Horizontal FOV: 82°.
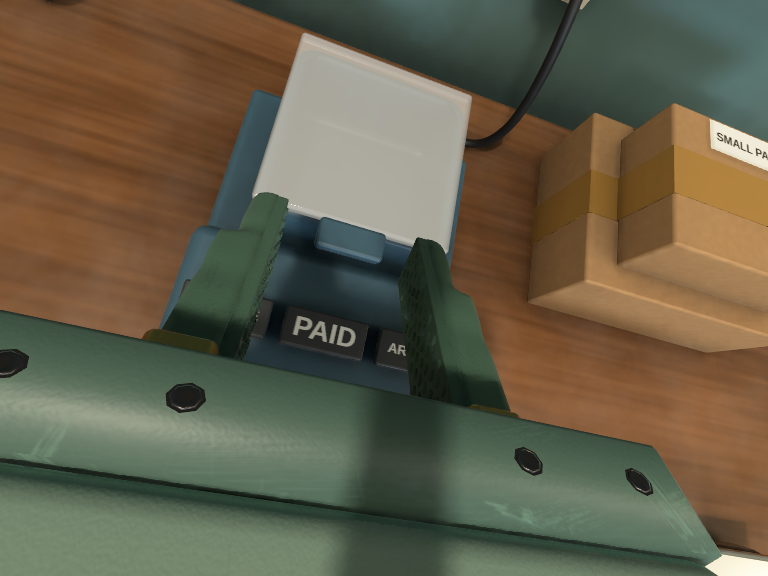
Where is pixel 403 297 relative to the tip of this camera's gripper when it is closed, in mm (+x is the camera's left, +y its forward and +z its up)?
(-19, -6, -19)

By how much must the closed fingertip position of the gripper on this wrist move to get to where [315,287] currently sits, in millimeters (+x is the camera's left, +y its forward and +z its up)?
(20, 57, -16)

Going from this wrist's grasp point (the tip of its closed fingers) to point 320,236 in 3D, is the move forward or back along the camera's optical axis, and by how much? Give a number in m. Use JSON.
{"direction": "forward", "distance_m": 0.034}

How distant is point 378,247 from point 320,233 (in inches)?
1.01

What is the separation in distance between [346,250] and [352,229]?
0.010 m

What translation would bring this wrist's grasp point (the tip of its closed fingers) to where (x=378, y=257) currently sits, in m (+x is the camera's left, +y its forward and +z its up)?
(-0.010, 0.039, -0.003)

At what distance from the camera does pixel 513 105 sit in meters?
0.391

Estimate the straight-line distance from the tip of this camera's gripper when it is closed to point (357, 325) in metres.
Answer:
0.059

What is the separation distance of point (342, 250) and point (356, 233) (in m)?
0.010

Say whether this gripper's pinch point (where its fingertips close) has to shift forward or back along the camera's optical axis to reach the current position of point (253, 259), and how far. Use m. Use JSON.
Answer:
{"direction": "back", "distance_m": 0.044}

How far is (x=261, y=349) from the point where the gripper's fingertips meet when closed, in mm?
74

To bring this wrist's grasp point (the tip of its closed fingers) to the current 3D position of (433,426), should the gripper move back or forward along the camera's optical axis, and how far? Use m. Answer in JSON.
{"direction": "back", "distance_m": 0.085}

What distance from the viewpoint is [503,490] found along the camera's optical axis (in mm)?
61

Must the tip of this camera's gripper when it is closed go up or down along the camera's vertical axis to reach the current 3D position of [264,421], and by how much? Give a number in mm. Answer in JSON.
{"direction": "down", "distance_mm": 33}

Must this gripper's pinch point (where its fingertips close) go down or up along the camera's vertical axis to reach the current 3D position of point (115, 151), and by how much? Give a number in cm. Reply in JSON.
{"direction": "up", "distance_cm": 6.4}

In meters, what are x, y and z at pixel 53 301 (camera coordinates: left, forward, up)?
(0.173, 0.230, -0.007)

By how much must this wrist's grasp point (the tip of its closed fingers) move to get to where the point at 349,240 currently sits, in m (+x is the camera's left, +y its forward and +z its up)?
(0.002, 0.037, 0.005)

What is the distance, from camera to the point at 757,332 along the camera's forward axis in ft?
0.916

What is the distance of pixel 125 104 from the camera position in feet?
0.869

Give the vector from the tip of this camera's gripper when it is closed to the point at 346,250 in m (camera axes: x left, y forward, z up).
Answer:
(0.003, 0.036, 0.000)
